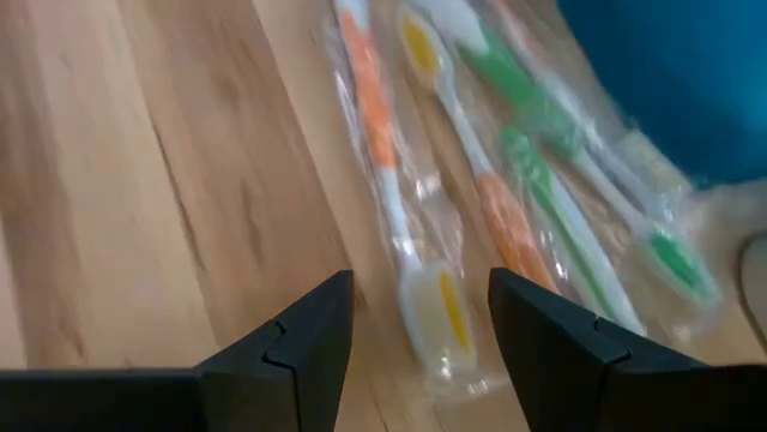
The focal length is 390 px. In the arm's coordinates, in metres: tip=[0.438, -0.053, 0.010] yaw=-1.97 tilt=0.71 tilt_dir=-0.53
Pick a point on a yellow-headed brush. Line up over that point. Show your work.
Yellow-headed brush: at (446, 310)
Going straight down, the gripper lands at: (421, 287)
Offset right in the image: about 0.007 m
Offset up in the image: about -0.007 m
Image right, in the arm's axes = (cos(yaw), sin(yaw)) = (cos(-1.97), sin(-1.97)) = (-0.389, -0.921)
Image up, in the arm's axes = (-sin(yaw), cos(yaw)) = (0.921, -0.389)
Move = offset right * image right + offset up * image up = 0.007 * (-0.389, -0.921) + (-0.007) * (0.921, -0.389) = (-0.009, -0.004) m
Target = tip + move = (0.438, -0.053) + (-0.009, -0.004) = (0.429, -0.057) m
Length of the move = sqrt((-0.009)^2 + (-0.004)^2) = 0.010 m
Lined up to begin with (within 0.02 m)? 0.010 < 0.02, so yes
